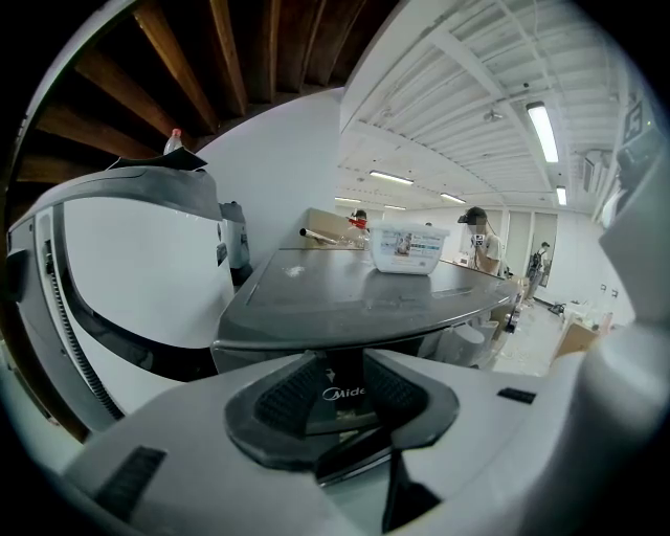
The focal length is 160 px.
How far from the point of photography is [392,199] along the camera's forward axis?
15.106ft

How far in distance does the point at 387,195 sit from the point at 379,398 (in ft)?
17.423

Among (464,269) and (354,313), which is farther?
(464,269)

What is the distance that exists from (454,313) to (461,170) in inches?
164.39

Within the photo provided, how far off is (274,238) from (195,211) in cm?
116.2

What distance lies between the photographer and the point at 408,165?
2964 millimetres

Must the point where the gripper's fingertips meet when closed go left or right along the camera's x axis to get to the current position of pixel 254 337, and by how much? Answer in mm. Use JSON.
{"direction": "left", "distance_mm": 69}

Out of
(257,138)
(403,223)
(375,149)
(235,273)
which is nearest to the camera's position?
(403,223)

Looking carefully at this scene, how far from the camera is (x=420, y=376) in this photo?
63 millimetres

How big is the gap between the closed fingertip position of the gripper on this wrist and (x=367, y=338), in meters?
0.015

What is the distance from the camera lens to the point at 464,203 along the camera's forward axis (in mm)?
4213

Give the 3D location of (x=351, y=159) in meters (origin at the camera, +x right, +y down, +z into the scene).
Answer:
(0.305, -2.451, 3.072)

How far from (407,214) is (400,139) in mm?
3244

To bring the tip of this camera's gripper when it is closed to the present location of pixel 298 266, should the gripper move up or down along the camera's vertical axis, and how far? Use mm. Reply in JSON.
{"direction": "up", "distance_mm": 61}

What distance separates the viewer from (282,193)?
130.0 cm

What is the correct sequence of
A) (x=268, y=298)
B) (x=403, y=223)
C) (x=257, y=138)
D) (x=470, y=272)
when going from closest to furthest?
(x=268, y=298), (x=403, y=223), (x=470, y=272), (x=257, y=138)

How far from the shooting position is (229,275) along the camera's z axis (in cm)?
50.5

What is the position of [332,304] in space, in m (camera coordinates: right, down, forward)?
(-0.005, 0.036, 0.165)

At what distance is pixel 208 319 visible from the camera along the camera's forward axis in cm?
28.1

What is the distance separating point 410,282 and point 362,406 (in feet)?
0.652

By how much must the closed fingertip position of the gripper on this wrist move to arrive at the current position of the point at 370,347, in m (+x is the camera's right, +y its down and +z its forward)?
(0.017, 0.006, 0.003)

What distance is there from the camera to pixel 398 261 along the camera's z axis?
29.4cm

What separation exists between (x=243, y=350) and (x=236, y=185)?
4.970 feet

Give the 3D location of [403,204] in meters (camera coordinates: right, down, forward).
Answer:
(2.128, -2.111, 4.655)

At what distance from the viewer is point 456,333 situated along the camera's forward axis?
135 millimetres

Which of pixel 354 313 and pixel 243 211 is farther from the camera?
pixel 243 211

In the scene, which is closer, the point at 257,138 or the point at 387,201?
the point at 257,138
